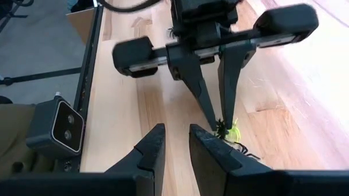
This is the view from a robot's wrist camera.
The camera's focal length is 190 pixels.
Operator: The green spider at pixel (231, 129) is on the left or the right of the end effector?
Robot: right
Operator: What distance along the pointing axis separates the jaws from the green spider at pixel (231, 129)?
Robot: 7.5 cm
